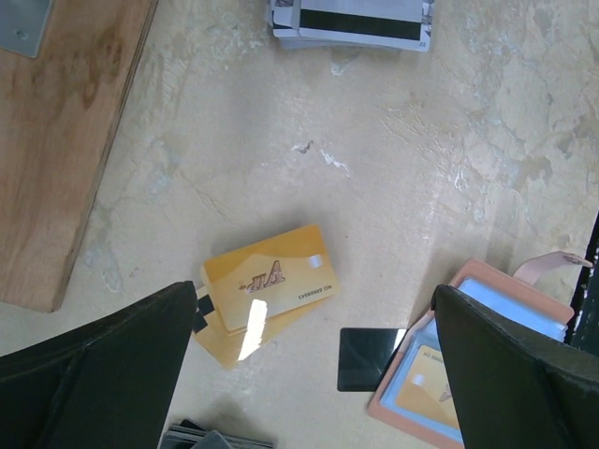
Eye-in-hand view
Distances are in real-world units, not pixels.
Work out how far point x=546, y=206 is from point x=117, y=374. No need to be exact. 13 in
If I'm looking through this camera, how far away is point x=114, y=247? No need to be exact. 12 in
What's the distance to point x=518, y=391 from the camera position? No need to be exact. 3 in
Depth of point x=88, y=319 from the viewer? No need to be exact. 13 in
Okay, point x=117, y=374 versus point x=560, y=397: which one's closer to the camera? Point x=560, y=397
